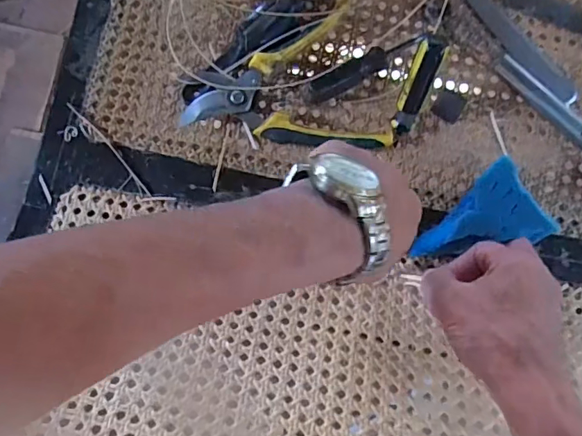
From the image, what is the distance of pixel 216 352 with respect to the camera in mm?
381

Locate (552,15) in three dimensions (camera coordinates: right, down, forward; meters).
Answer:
(0.242, -0.187, 0.461)

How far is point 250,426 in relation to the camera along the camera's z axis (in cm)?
35.2

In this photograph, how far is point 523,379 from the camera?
287 mm

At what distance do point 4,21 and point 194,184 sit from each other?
1.274m

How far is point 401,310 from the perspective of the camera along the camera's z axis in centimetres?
41.2

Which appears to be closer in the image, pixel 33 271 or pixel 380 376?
pixel 33 271

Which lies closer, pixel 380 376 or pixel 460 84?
pixel 380 376

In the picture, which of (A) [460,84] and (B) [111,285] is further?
(A) [460,84]

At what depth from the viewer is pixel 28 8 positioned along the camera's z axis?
1.380 meters

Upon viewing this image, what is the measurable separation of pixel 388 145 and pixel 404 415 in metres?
0.222

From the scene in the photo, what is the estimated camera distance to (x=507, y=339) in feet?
0.987

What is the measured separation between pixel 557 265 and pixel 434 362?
150 mm

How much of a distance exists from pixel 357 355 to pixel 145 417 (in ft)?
0.535

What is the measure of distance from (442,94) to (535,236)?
0.489ft

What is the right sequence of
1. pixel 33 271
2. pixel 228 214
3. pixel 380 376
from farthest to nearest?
pixel 380 376
pixel 228 214
pixel 33 271

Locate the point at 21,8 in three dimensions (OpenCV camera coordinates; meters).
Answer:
(-0.755, -0.587, 1.376)

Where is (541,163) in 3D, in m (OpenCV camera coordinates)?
(0.225, -0.049, 0.448)

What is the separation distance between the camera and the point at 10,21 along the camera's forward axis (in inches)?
53.90

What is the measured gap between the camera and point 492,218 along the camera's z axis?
0.394 metres

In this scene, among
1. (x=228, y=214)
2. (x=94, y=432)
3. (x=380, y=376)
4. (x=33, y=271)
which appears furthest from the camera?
(x=380, y=376)

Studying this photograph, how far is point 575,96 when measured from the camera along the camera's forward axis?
453 millimetres

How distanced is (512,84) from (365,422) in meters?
0.313
